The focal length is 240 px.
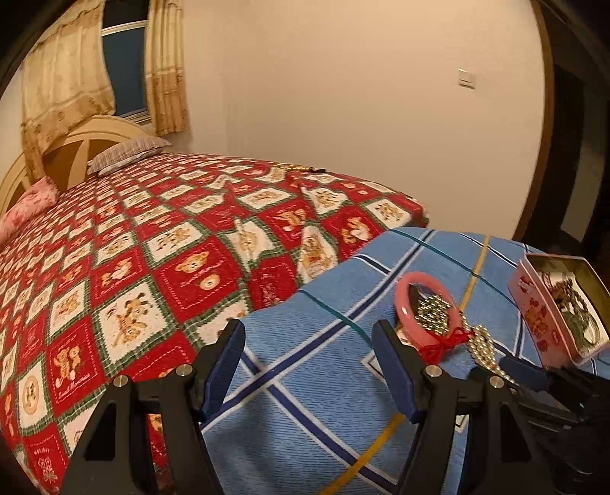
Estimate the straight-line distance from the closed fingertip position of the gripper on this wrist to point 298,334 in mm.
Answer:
32

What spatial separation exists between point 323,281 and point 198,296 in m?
0.124

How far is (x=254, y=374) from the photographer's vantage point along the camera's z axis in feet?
0.433

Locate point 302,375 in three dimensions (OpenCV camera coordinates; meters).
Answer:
(-0.003, 0.071, 0.136)

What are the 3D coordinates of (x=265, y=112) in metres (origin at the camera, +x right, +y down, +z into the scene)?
(-0.323, -1.167, 1.534)

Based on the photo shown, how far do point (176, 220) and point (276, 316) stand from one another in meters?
0.286

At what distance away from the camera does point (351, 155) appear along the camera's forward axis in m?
1.358

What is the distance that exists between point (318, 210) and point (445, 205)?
1.144 meters

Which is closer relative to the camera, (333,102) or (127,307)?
(127,307)

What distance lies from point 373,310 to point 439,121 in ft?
4.067

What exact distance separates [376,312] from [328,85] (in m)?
1.501

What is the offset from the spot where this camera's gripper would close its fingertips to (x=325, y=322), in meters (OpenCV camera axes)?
(0.013, 0.010, 0.040)

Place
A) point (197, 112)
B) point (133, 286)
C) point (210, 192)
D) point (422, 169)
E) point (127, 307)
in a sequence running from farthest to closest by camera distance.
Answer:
point (197, 112) > point (422, 169) > point (210, 192) > point (133, 286) > point (127, 307)

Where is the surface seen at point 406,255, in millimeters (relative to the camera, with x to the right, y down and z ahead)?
(111, -9, 247)

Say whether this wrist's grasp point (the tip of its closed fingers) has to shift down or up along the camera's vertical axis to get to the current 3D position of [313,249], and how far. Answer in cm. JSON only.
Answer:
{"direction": "up", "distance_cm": 5.0}

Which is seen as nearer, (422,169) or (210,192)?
(210,192)

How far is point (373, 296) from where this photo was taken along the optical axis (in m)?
0.202

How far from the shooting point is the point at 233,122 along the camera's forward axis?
176.9 centimetres

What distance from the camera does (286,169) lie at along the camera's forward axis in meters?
0.576

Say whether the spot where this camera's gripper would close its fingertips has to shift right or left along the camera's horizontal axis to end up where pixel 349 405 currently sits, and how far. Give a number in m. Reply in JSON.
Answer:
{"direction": "right", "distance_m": 0.026}

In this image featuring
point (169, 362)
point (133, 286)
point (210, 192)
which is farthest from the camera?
point (210, 192)

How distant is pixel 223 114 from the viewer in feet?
5.759

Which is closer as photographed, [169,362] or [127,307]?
[169,362]

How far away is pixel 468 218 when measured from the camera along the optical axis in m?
1.096

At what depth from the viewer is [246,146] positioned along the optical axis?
6.057 feet

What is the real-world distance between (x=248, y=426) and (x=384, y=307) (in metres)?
0.142

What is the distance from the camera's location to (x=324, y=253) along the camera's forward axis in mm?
281
